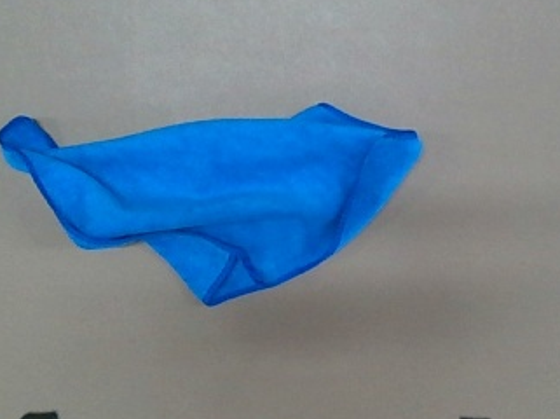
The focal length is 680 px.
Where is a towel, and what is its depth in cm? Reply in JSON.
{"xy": [245, 201], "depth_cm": 54.8}
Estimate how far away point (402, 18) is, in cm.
54.4
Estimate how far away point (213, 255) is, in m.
0.559
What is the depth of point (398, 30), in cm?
54.5
